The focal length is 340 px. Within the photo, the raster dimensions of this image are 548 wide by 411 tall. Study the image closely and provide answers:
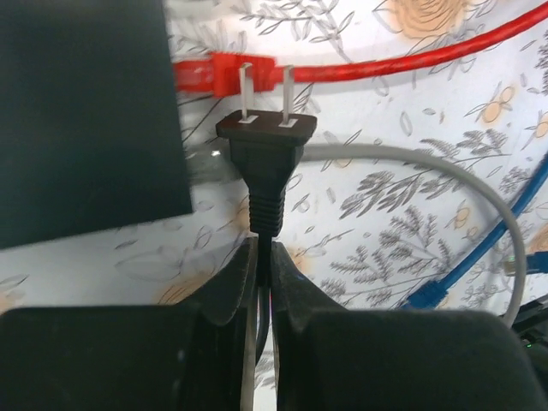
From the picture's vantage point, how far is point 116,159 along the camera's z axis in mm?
93

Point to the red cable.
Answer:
(410,62)

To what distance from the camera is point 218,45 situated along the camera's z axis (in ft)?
0.371

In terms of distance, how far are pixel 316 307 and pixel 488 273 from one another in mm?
220

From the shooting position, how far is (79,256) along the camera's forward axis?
0.415 ft

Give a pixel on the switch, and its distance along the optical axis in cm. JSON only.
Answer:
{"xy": [86, 111], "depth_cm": 8.6}

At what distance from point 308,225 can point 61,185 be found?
0.104 metres

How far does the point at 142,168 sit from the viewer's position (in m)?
0.097

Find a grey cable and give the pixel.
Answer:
(431, 161)

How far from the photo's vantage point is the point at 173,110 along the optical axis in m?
0.093

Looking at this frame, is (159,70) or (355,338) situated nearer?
(355,338)

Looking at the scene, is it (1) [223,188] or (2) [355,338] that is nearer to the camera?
(2) [355,338]

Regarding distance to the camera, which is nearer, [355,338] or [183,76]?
[355,338]

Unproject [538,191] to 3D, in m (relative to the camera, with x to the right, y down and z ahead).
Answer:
(0.178, -0.011, 0.218)

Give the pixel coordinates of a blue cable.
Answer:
(467, 261)

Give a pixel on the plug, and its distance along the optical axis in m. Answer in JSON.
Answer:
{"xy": [265, 150], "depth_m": 0.100}

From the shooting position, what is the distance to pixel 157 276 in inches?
5.60

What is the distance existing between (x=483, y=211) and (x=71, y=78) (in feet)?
0.728

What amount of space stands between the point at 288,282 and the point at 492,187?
0.555 feet

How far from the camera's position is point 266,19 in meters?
0.115

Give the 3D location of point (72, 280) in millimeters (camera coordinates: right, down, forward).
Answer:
(-76, 28, 129)

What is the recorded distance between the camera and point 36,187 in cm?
8.9
